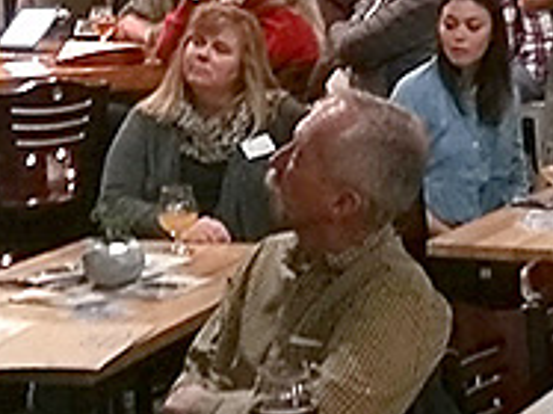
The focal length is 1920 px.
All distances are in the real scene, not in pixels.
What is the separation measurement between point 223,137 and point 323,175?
198 cm

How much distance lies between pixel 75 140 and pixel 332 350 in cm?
312

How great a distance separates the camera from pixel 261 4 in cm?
604

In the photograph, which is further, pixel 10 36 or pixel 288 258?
pixel 10 36

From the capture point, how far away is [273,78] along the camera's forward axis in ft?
17.5

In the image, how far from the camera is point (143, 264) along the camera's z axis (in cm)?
441

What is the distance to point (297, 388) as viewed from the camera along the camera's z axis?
2.68 meters

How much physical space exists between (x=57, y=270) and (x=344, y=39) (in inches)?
86.9

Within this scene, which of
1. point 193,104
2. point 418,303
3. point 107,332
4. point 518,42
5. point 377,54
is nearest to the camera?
point 418,303

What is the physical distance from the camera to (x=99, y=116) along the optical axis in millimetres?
6146

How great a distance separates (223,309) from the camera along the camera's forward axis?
343 centimetres

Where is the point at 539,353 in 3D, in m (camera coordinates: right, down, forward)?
(0.51, 0.29, 3.71)

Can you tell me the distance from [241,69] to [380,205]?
1.96 m

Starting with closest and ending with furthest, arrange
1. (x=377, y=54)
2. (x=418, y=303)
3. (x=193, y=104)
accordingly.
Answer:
1. (x=418, y=303)
2. (x=193, y=104)
3. (x=377, y=54)

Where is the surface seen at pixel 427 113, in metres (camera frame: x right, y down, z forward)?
(0.43, -0.27, 5.52)

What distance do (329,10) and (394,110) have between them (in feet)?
18.0

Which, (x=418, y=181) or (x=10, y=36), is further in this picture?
(x=10, y=36)

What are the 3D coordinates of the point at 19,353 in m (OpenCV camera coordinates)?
(-0.48, 0.28, 3.70)

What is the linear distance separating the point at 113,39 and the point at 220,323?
4381 mm

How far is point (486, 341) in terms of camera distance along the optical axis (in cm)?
365

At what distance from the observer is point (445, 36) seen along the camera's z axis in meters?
5.51

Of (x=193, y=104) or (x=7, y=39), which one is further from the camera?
(x=7, y=39)

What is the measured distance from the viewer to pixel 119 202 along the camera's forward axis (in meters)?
4.79
